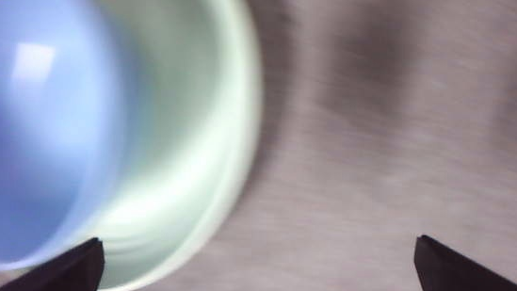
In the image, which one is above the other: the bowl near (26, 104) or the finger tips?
In the image, the bowl near (26, 104) is above the finger tips.

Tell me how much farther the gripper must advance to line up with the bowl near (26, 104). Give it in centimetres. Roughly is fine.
About 13 centimetres, forward only.

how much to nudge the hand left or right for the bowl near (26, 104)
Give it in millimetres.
Probably 131 millimetres to the left.

